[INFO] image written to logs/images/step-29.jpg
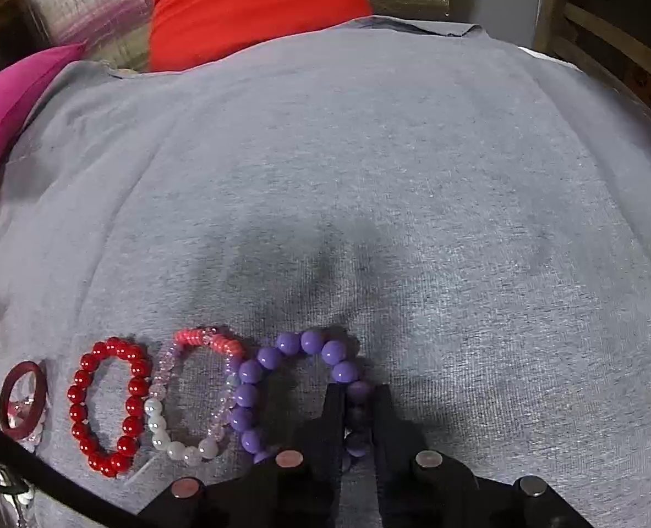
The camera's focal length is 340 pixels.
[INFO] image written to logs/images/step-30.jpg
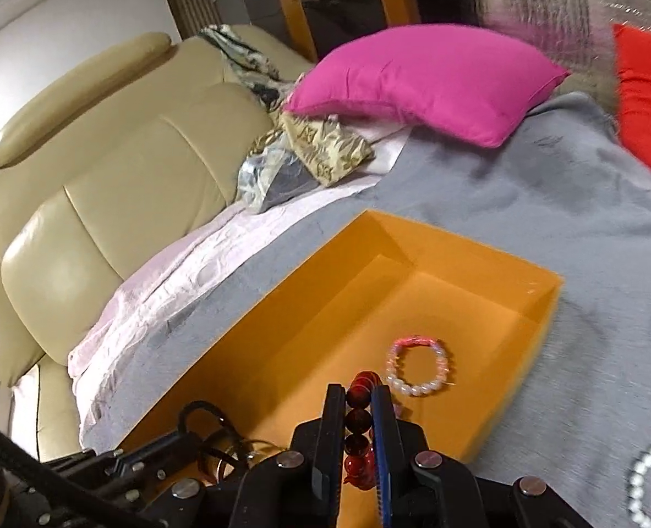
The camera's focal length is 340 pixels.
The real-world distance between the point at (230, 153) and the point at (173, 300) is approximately 0.33 meters.
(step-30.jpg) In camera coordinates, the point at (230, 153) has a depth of 0.63 meters.
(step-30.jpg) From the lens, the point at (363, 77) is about 0.43 meters away.
